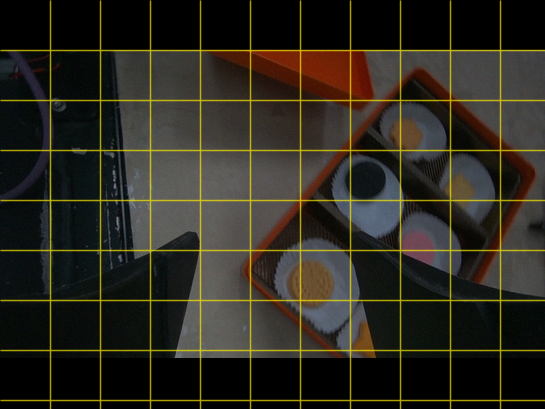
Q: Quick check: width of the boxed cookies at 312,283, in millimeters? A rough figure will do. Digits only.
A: 49
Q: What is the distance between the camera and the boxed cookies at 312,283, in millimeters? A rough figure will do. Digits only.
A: 292
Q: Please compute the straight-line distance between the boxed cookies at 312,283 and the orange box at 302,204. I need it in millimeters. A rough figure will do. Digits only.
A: 86
